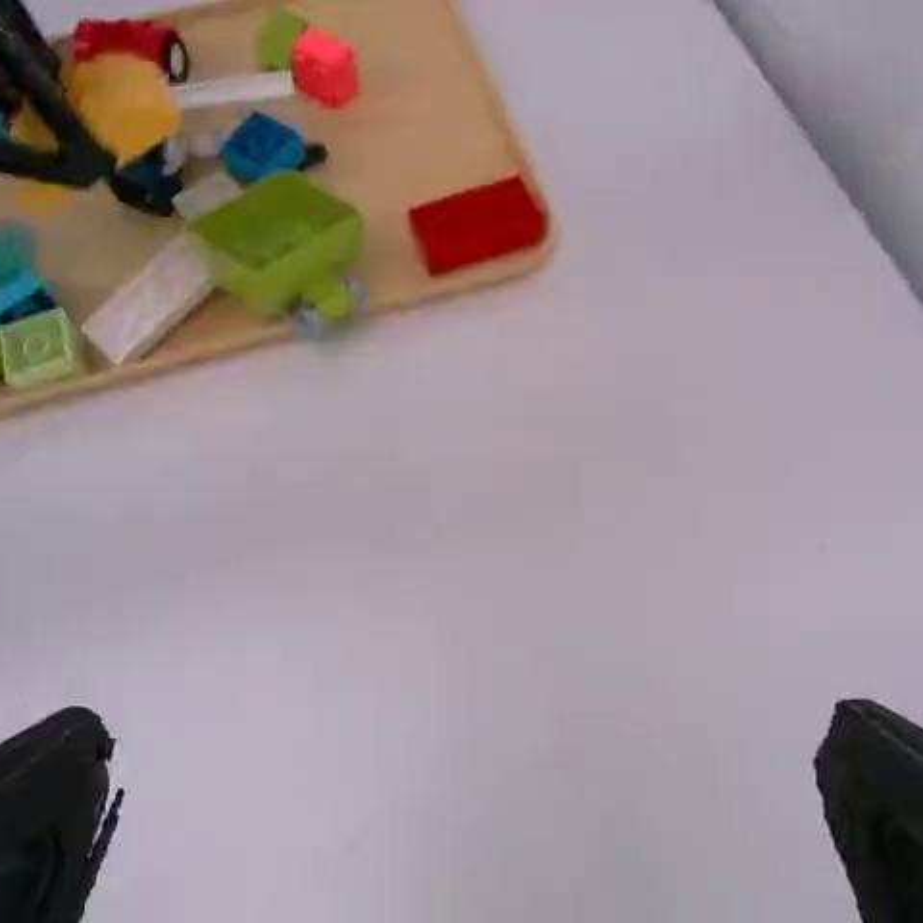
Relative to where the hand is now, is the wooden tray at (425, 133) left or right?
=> Left.
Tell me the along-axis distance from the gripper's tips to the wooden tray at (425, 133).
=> 415 mm.
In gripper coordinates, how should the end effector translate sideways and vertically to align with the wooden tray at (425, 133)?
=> 25 mm left, then 58 mm up.
